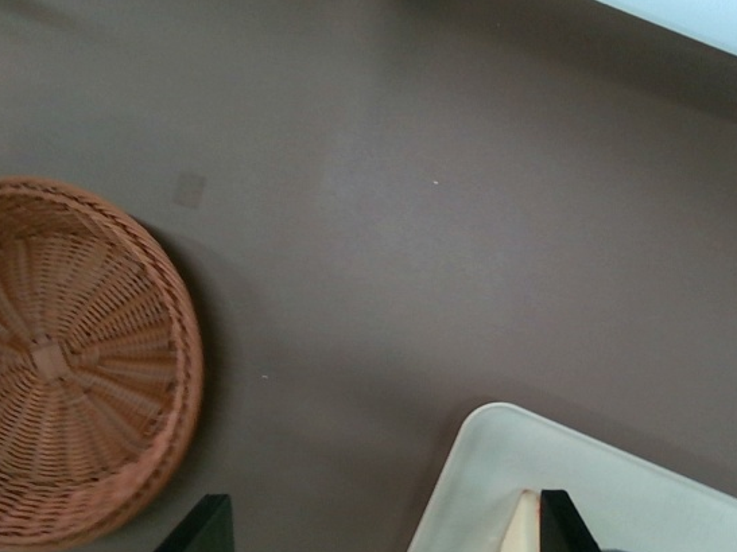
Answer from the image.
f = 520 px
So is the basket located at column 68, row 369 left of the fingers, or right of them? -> left
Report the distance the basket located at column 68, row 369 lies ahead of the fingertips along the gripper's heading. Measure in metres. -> 0.286
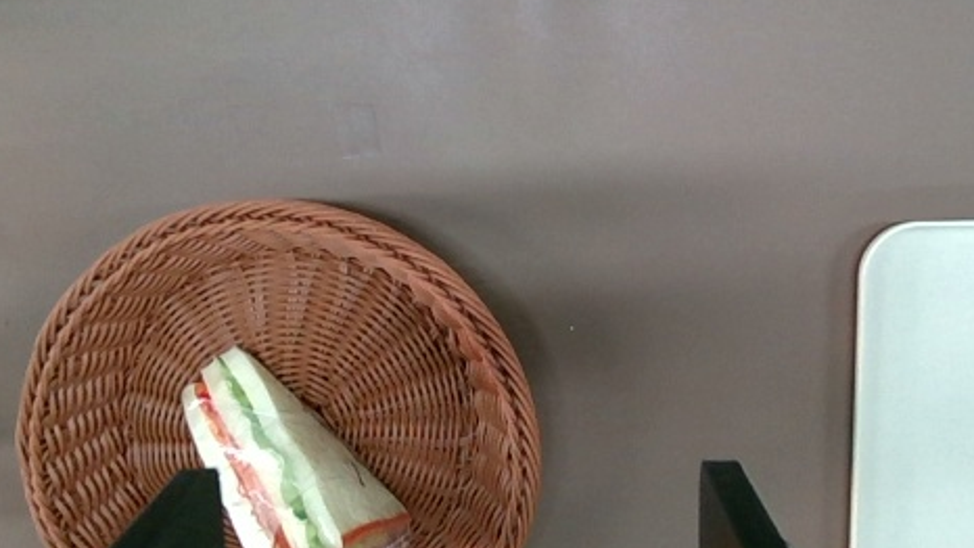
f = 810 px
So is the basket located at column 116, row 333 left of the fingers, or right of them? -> left
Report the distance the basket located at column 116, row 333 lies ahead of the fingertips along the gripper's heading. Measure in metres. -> 0.306
